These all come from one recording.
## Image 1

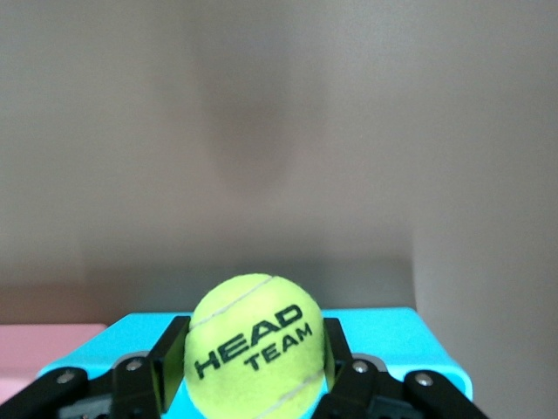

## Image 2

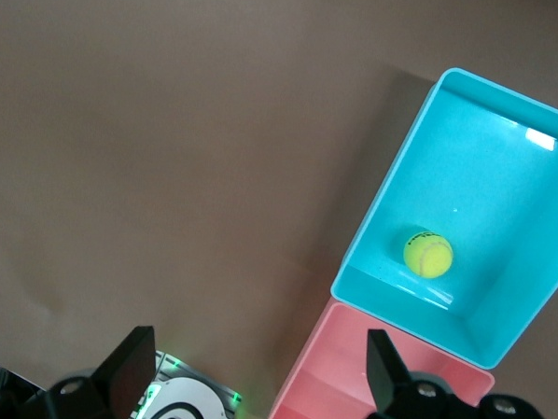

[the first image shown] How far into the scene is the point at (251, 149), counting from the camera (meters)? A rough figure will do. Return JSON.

{"answer_m": 0.30}

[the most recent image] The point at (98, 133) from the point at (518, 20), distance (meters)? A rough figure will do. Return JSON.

{"answer_m": 0.64}

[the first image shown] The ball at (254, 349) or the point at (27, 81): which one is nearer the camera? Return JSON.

{"answer": "ball at (254, 349)"}

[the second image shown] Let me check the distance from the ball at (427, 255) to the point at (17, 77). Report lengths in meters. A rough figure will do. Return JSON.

{"answer_m": 0.72}

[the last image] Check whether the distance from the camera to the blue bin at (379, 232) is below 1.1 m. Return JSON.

{"answer": true}

